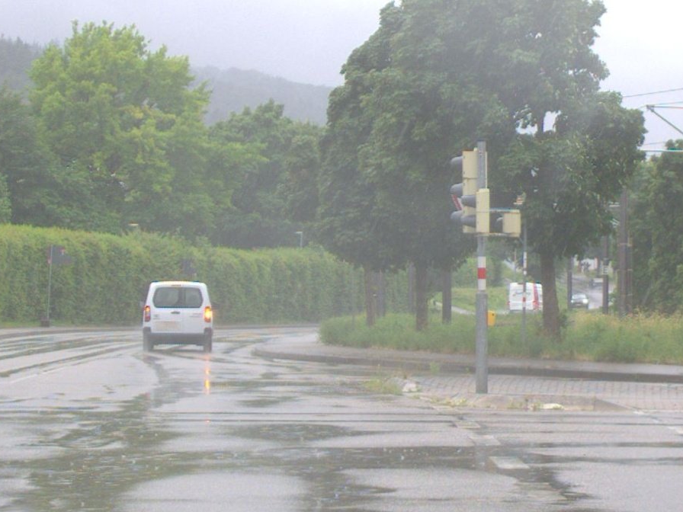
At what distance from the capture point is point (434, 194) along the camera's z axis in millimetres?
54229

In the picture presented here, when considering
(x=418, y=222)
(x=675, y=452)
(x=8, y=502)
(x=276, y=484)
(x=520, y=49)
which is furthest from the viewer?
(x=418, y=222)

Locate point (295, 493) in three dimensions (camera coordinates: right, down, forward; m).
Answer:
(-0.33, 1.67, 18.46)

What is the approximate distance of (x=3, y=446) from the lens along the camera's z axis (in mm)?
23072

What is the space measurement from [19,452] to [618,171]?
32.3 m

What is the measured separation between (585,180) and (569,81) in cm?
201

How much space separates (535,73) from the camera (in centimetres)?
5282

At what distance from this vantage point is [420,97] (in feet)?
174

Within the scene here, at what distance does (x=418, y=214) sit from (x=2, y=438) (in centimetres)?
3945

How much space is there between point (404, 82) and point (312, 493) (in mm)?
35349

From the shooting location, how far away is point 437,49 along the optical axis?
175 feet

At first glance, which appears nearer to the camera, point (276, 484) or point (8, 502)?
point (8, 502)

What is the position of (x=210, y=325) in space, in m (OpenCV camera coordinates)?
(-3.36, 1.76, 66.49)

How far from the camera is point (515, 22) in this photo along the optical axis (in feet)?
174

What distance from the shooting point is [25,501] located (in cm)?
1750

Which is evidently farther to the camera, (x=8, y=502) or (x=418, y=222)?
(x=418, y=222)

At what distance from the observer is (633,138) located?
53.6 meters

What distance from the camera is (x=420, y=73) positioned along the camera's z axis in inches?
2093

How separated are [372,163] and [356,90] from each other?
2.34m

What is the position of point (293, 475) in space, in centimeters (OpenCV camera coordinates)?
(-35, 163, 1949)

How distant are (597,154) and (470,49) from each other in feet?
11.3

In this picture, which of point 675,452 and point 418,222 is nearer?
point 675,452

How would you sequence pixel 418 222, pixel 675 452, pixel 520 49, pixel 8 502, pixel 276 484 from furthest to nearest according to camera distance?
1. pixel 418 222
2. pixel 520 49
3. pixel 675 452
4. pixel 276 484
5. pixel 8 502
